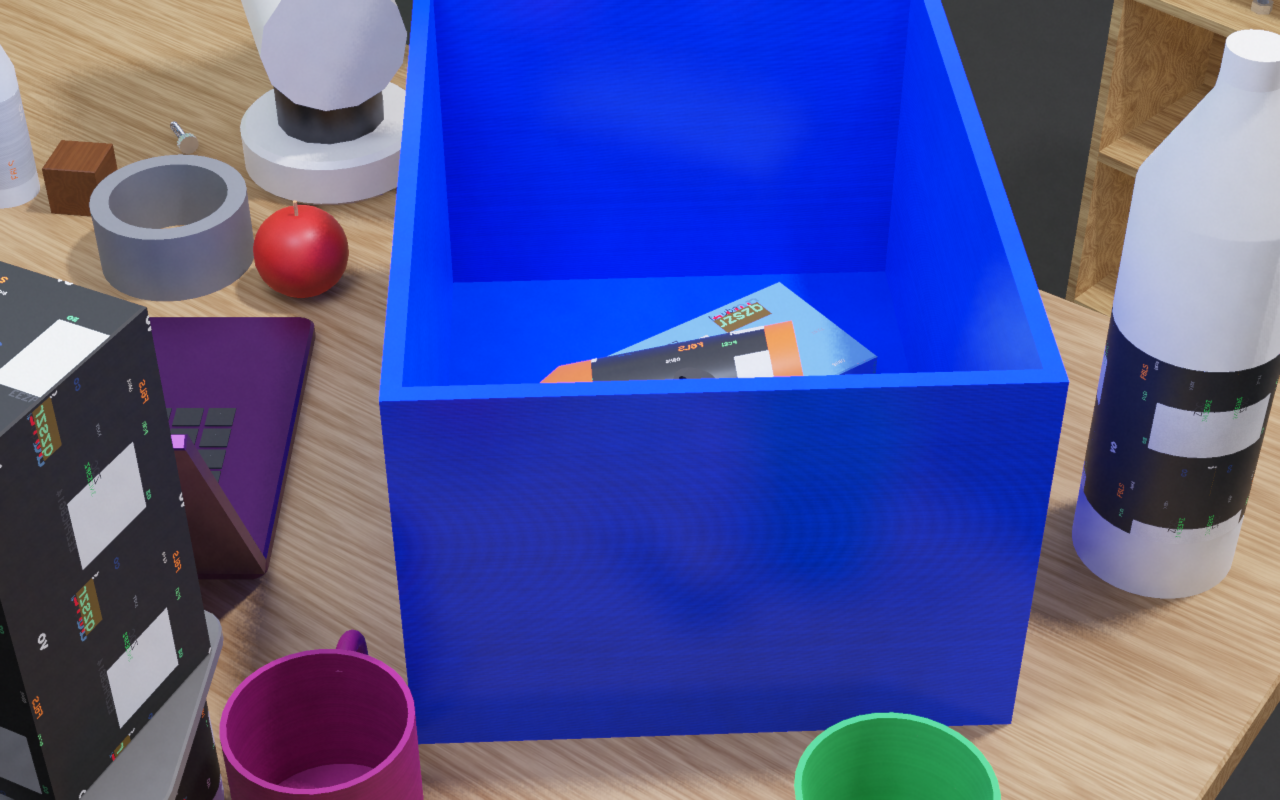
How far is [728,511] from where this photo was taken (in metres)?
0.925

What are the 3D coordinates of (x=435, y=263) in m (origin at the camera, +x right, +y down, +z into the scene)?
(-0.115, -0.077, 1.140)

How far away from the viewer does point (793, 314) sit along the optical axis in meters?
1.225

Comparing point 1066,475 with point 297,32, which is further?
point 297,32

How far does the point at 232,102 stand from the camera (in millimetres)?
1498

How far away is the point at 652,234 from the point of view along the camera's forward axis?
4.262ft

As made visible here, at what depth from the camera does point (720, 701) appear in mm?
1004

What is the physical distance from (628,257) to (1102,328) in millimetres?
304

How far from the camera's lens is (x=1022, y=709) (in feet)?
3.386

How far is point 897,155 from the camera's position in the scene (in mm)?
1264

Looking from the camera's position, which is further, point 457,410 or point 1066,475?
point 1066,475

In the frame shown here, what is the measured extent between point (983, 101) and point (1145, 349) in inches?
88.11

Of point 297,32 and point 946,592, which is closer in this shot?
point 946,592

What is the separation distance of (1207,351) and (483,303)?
488 mm

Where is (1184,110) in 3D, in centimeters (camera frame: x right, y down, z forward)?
(62.9, -33.5, 235.0)

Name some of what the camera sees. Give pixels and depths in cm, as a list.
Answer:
- block (76, 175): 136.0 cm
- bolt (184, 139): 143.4 cm

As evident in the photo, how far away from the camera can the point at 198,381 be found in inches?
48.07

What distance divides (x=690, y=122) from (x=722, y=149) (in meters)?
0.028
